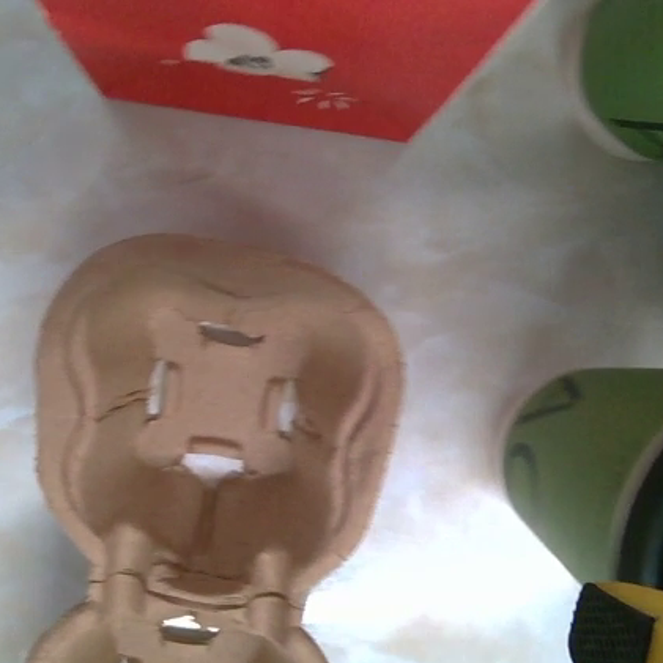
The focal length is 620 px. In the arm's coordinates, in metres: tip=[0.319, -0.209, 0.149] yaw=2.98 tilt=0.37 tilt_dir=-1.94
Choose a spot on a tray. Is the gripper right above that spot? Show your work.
Tray: at (221, 427)
Spot straight below the gripper: (238, 442)
Error right in the image ≈ -0.006 m
Error up in the image ≈ 0.005 m
Image right, in the arm's axes = (cos(yaw), sin(yaw)) = (cos(2.98), sin(2.98)) = (-0.987, 0.161)
Image up, in the arm's axes = (-sin(yaw), cos(yaw)) = (-0.161, -0.987)
Move = error right × image right + error up × image up = -0.006 × (-0.987, 0.161) + 0.005 × (-0.161, -0.987) = (0.005, -0.006) m
New position = tip + move = (0.319, -0.209) + (0.005, -0.006) = (0.324, -0.215) m
Distance to move = √(0.005² + (-0.006)²) = 0.008 m
Lined up (within 0.02 m)? 0.008 < 0.02, so yes
